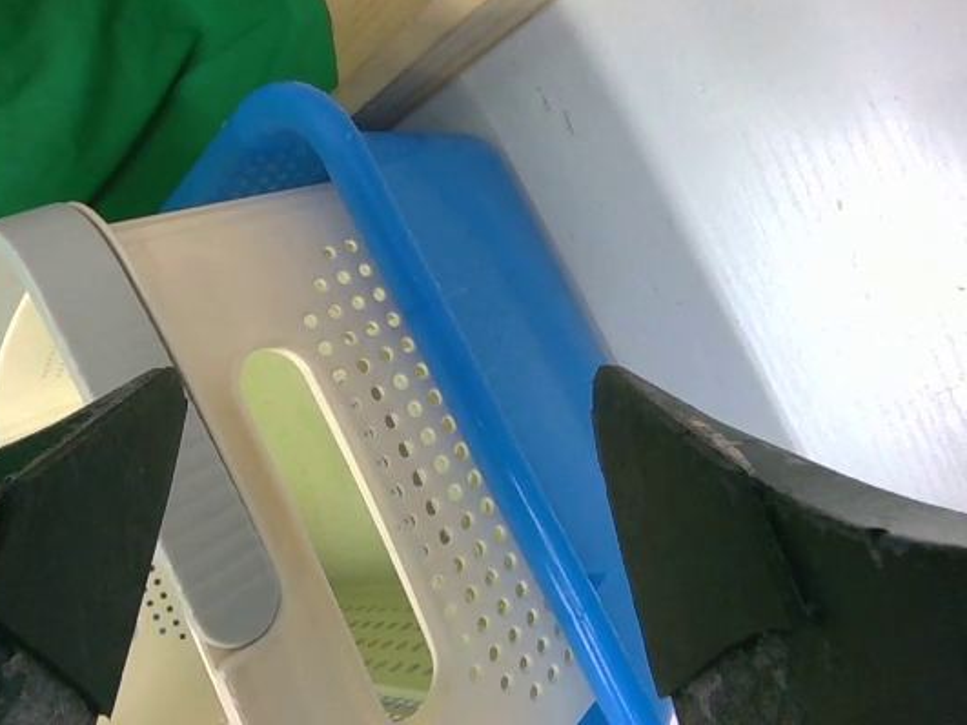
Measured against the claw, the blue plastic tub located at (454,237) lies right.
The horizontal offset in the image from the tool tip to the green cloth located at (30,37) is 190 millimetres left.
Counting only the direction the gripper points, the blue plastic tub located at (454,237) is ahead of the jaw tips by 110 millimetres.
Depth-wise, along the approach, the green cloth located at (30,37) lies in front of the fingers by 262 millimetres.
The cream perforated plastic basket located at (427,623) lies to the gripper's right.
